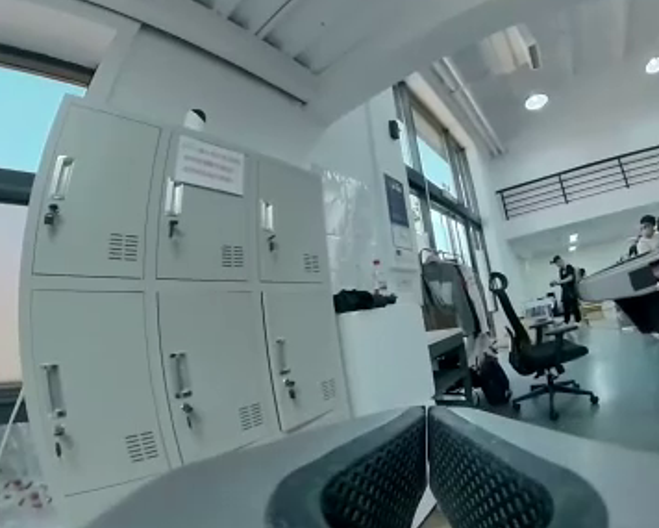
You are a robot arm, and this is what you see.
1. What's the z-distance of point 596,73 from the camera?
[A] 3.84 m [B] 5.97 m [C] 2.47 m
A
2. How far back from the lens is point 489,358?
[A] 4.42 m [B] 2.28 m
B
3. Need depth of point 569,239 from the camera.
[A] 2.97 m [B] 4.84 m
B
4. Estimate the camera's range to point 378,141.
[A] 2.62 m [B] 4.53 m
A
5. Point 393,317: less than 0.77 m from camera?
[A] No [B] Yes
A
